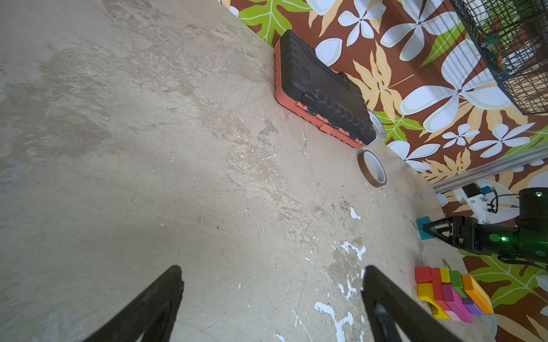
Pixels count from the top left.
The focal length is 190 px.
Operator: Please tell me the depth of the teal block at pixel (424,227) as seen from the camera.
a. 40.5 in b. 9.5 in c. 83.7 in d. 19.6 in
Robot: d.
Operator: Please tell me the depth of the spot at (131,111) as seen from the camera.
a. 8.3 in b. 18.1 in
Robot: a.
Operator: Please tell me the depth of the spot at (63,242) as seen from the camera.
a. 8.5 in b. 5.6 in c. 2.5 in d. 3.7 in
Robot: b.
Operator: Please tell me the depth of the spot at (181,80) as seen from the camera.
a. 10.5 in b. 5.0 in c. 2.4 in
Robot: a.
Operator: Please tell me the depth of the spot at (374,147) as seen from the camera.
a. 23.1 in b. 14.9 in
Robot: a.
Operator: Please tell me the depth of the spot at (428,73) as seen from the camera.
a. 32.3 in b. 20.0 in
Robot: b.
